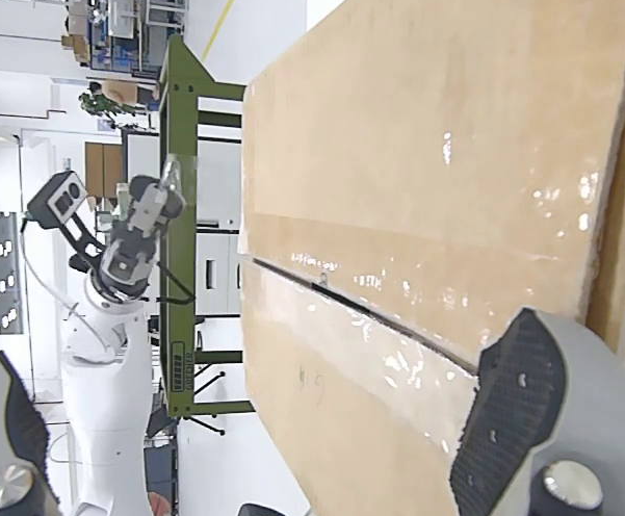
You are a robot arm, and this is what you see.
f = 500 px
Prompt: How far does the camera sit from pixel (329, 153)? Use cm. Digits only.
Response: 22.2

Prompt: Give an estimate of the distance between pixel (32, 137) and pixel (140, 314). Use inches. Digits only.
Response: 261.5

